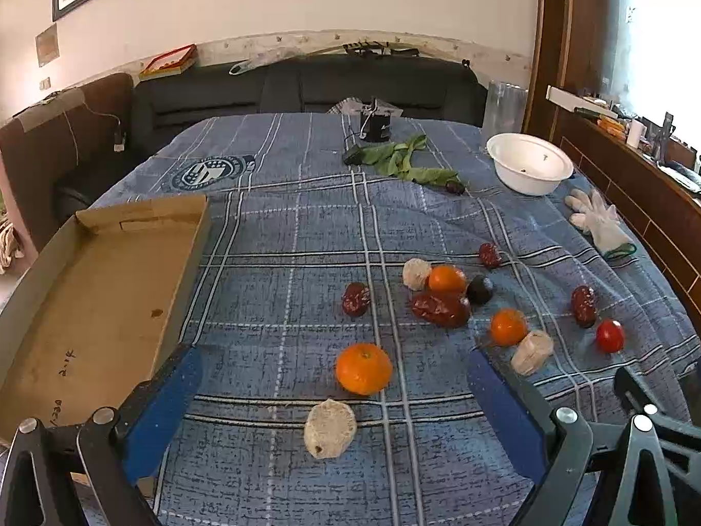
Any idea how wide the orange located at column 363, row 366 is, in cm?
3.6 cm
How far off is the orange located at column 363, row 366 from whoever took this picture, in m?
0.183 m
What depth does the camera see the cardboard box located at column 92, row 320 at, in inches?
8.8 in
